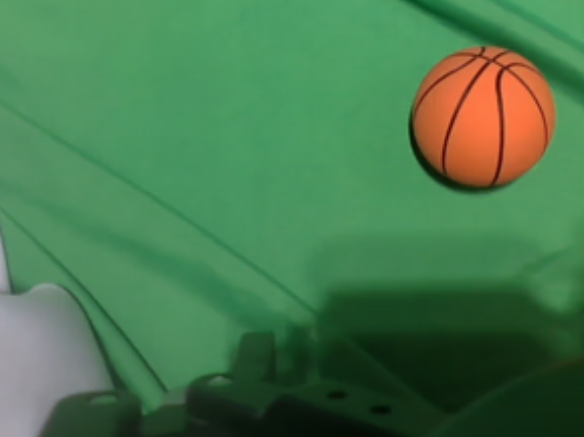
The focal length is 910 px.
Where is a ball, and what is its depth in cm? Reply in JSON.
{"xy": [483, 118], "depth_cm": 36.8}
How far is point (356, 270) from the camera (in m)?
0.423
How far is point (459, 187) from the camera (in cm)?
42.2
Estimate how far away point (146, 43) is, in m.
0.425
